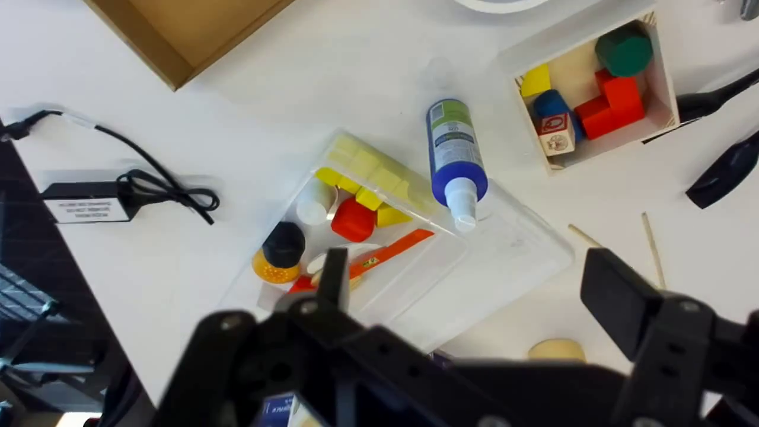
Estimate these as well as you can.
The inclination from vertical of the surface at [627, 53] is 86°.
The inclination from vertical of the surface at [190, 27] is 89°.
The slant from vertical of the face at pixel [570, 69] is 88°.
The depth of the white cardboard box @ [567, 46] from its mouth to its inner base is 0.060m.
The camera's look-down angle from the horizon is 51°.
